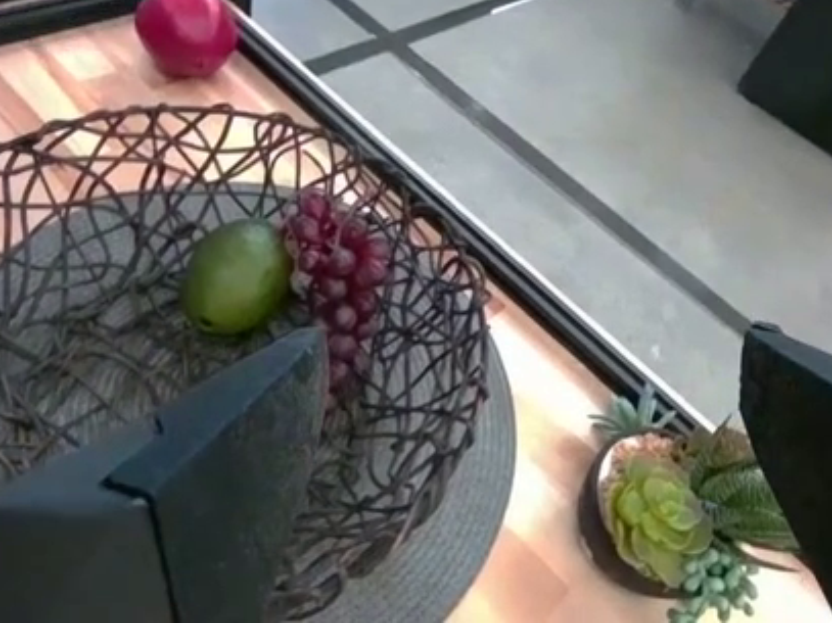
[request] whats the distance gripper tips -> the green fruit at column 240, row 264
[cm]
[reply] 33.3cm
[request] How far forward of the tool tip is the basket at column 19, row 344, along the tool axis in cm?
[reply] 25.6cm
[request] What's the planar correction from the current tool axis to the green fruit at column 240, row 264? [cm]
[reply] 15.9cm left / 9.1cm down
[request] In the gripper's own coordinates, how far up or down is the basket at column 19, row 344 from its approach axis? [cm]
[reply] 13.5cm down
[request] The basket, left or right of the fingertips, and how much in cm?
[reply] 29.1cm left
